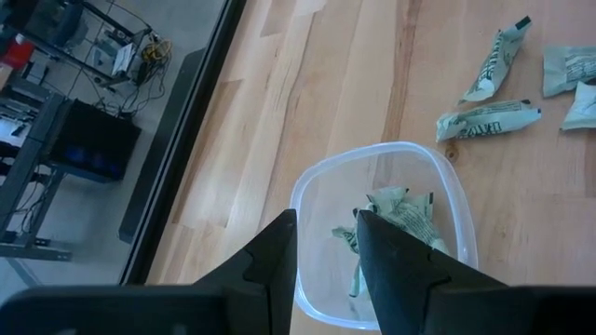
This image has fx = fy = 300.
Measured against the claw, the green packet at pixel [497, 117] lies right.
Along where the gripper points, the separation between its tips and the green packet at pixel [497, 117] is 71 millimetres.
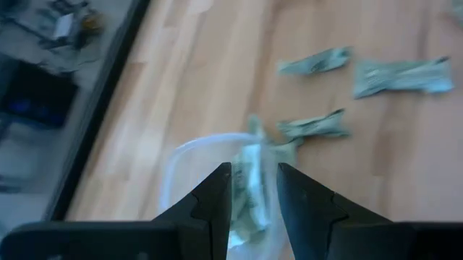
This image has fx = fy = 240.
Measured against the claw, the green packet at pixel [327, 61] lies right.
Along where the gripper points, the separation between its tips and the green packet at pixel [327, 61] is 97 millimetres.
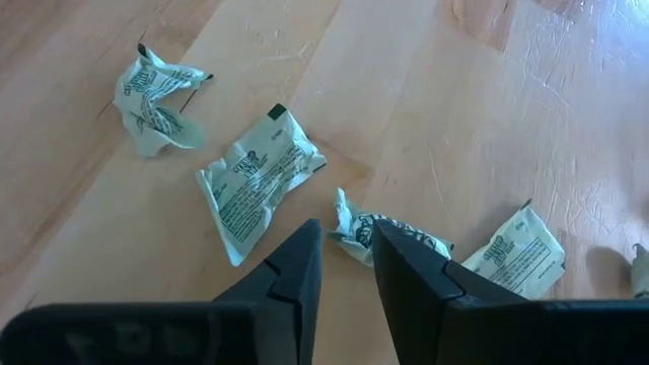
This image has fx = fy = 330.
Measured against the claw, the small packet at pixel [519, 262] lies right.
Along where the gripper points, the separation between its tips and the thin paper packet at pixel [274, 158] is 22 millimetres.
